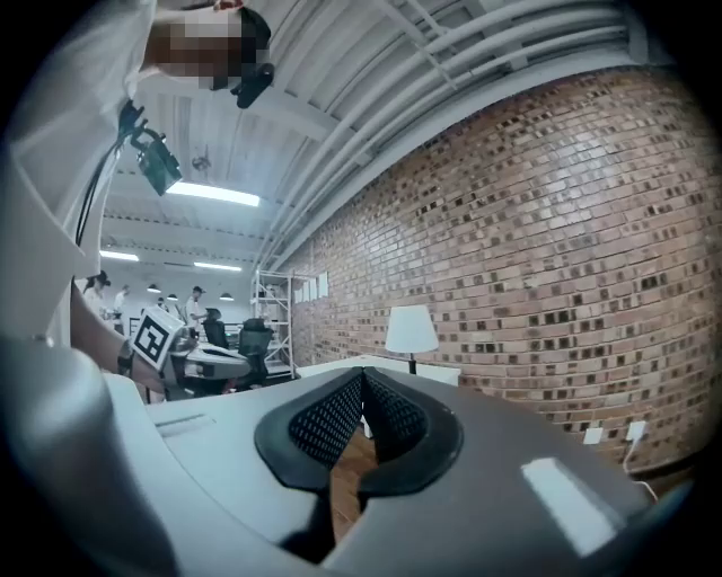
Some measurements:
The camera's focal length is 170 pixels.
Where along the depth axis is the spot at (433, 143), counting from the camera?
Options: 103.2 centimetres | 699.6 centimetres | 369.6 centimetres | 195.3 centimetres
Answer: 103.2 centimetres
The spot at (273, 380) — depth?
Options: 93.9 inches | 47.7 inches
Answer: 93.9 inches
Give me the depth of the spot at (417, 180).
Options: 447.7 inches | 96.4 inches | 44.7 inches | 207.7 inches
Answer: 44.7 inches
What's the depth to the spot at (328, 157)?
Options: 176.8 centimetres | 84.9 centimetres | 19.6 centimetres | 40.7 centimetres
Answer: 176.8 centimetres
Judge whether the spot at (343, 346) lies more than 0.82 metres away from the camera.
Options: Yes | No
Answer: Yes
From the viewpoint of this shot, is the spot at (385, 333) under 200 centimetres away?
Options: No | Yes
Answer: Yes
